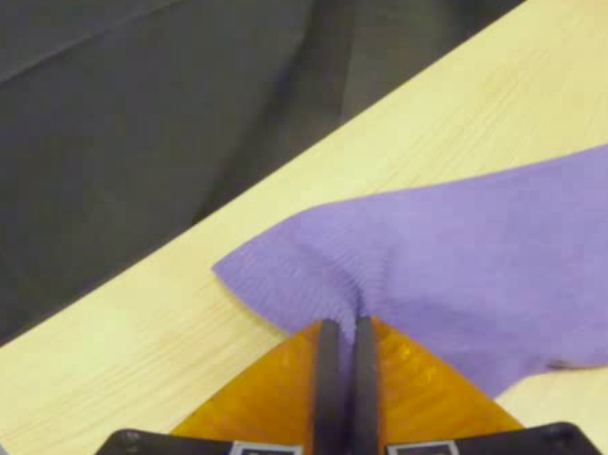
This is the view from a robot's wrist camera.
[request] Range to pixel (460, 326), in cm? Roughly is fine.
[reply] 18 cm
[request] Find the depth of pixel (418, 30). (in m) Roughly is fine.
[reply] 0.84 m
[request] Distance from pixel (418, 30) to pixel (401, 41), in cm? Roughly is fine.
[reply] 6 cm
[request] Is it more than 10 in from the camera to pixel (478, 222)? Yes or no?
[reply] no
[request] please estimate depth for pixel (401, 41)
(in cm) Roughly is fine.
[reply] 89 cm
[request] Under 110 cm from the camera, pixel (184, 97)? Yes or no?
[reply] yes
